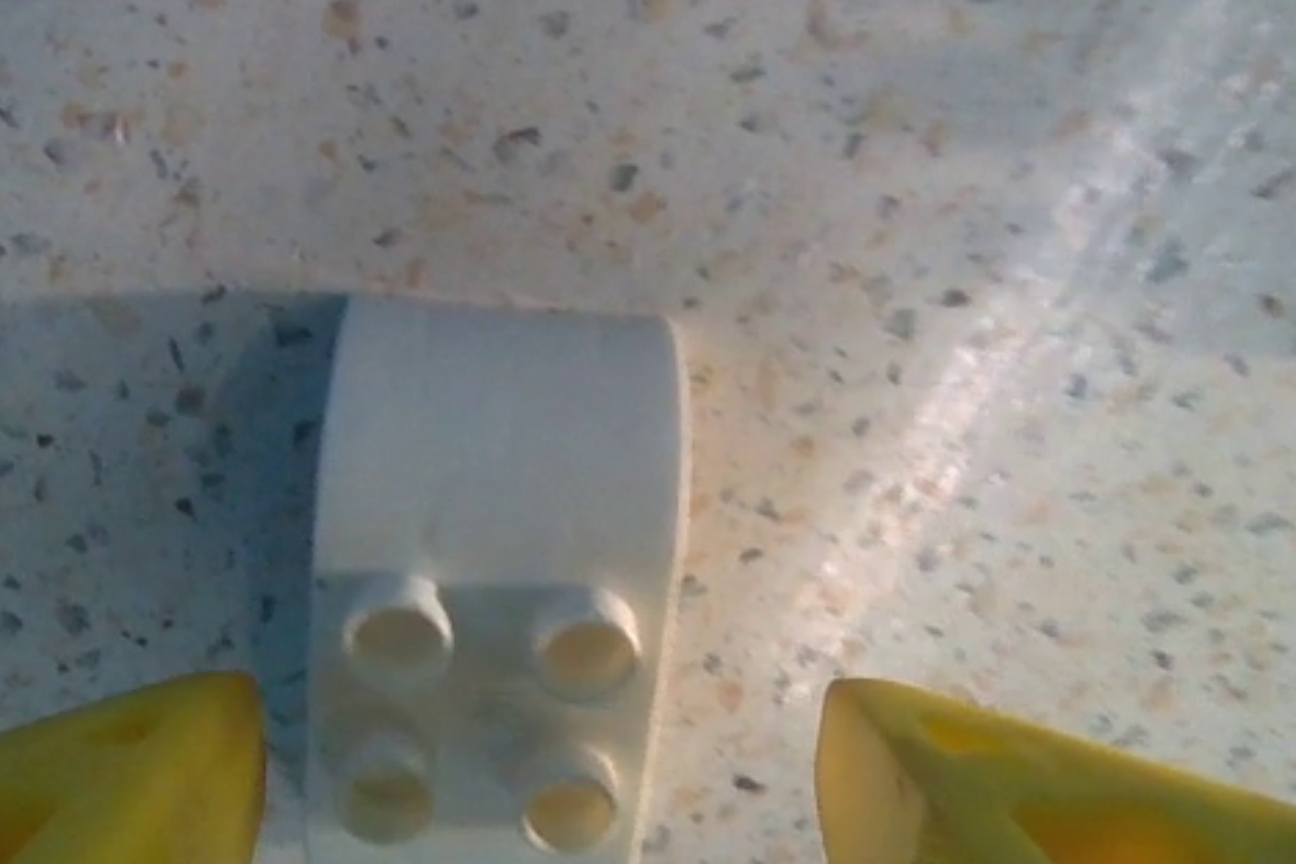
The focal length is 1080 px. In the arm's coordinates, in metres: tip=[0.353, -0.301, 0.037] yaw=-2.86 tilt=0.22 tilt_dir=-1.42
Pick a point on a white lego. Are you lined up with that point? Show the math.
White lego: at (502, 452)
Going straight down, the gripper lands at: (537, 717)
Error right in the picture ~ -0.003 m
Error up in the picture ~ 0.023 m
Picture right, in the arm's axes = (cos(yaw), sin(yaw)) = (cos(-2.86), sin(-2.86)) = (-0.961, -0.278)
Picture up, in the arm's axes = (-sin(yaw), cos(yaw)) = (0.278, -0.961)
Move = error right * picture right + error up * picture up = -0.003 * (-0.961, -0.278) + 0.023 * (0.278, -0.961) = (0.009, -0.021) m
Goal = tip + move = (0.353, -0.301) + (0.009, -0.021) = (0.362, -0.322) m
Length of the move = sqrt(0.009**2 + (-0.021)**2) = 0.023 m
Lined up (within 0.02 m)? 0.023 >= 0.02, so no
